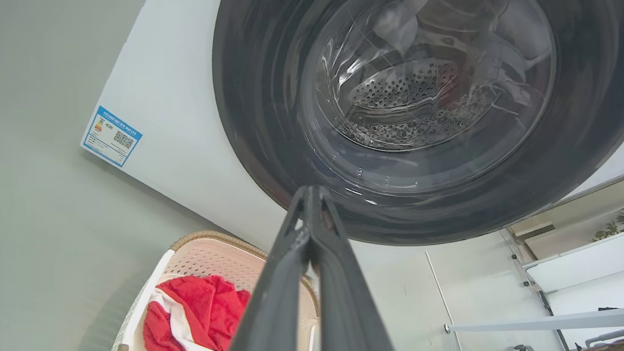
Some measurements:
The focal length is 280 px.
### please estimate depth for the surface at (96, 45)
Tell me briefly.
About 60.0 centimetres from the camera.

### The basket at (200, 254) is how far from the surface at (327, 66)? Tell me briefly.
I get 34.8 centimetres.

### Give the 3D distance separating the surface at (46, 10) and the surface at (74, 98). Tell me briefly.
22.3 centimetres or so.

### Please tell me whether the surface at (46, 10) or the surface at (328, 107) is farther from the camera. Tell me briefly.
That's the surface at (46, 10).

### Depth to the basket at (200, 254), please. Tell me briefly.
Close to 44.5 centimetres.

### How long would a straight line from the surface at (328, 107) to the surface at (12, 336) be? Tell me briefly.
Around 50.2 centimetres, point to point.

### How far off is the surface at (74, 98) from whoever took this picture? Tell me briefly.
It's roughly 51.2 centimetres from the lens.

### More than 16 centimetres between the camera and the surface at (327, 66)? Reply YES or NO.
YES

